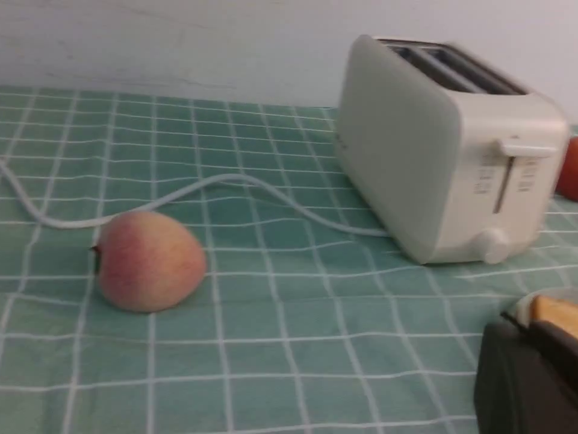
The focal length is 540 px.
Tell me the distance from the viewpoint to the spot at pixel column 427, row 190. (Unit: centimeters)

approx. 44.8 cm

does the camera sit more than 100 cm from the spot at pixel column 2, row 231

no

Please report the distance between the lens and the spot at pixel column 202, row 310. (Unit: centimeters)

approx. 40.8 cm

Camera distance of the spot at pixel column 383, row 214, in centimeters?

approx. 52.2 cm

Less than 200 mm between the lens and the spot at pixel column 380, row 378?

no

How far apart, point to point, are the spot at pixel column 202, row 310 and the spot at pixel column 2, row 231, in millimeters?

approx. 186 mm

